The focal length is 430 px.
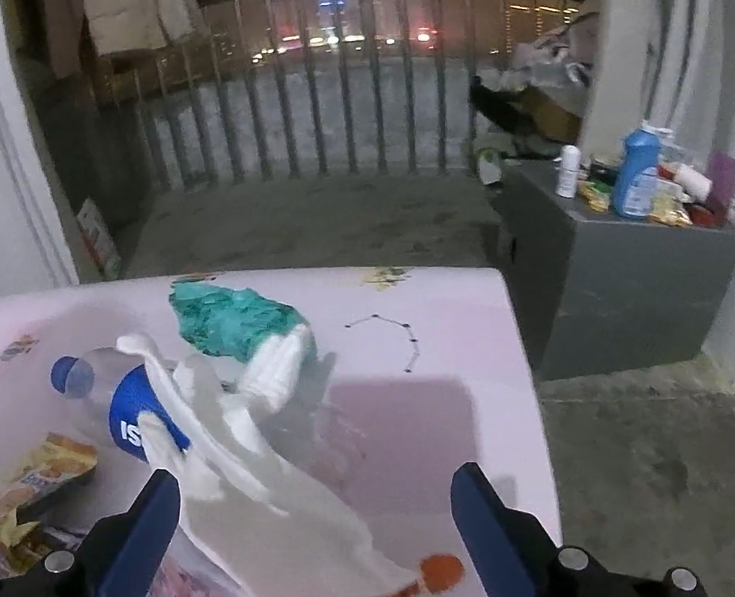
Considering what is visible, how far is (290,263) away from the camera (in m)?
1.46

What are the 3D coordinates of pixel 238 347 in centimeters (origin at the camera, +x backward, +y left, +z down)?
(-29.8, 9.2, 3.5)

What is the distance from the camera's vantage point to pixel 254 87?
1.99m

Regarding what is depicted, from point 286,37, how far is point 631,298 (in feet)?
6.17

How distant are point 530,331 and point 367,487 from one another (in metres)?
0.83

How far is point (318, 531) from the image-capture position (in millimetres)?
177

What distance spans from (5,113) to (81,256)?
1.814ft

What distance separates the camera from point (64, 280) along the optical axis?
3.715 ft

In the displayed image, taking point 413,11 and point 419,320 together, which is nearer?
point 419,320

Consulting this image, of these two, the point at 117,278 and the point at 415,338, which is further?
the point at 117,278

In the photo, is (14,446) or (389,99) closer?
(14,446)

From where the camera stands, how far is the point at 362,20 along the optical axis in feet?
5.82

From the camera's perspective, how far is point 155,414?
0.20 m

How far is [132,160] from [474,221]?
191.8 cm

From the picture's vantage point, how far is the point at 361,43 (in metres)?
1.85

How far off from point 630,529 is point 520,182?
754mm

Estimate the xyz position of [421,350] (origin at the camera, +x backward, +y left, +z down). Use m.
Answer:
(-0.331, -0.042, 0.040)

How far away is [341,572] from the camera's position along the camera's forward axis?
17.3cm

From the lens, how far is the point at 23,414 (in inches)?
11.11

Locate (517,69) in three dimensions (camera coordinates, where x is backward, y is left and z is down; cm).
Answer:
(-133.1, -55.5, -83.7)

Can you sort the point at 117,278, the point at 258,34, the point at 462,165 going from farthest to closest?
the point at 462,165
the point at 258,34
the point at 117,278

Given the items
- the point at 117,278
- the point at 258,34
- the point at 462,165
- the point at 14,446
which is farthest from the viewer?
the point at 462,165

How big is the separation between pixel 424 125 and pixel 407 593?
2.16 meters
